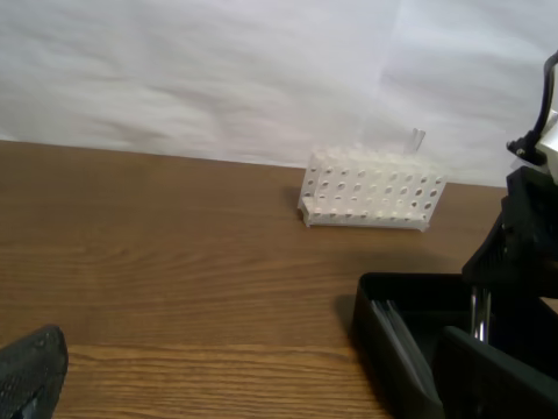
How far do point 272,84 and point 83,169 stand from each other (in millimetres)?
316

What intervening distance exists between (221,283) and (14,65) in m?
0.45

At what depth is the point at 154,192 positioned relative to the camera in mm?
511

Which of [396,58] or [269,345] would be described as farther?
[396,58]

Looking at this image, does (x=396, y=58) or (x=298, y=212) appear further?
(x=396, y=58)

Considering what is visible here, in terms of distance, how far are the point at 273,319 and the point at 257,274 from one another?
0.211 ft

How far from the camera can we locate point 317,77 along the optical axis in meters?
0.60

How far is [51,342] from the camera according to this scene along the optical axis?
3.45 inches

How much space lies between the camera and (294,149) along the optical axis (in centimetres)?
65.9

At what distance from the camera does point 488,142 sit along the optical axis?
71.9 cm

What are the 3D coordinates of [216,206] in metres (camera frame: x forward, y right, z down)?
(0.508, -0.085, -0.004)

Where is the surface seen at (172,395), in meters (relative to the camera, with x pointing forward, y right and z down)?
(0.264, -0.077, 0.134)

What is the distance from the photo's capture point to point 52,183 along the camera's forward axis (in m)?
0.48

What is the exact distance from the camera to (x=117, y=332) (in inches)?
11.80

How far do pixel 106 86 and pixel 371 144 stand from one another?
449 mm

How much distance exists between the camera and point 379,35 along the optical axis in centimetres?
58.8
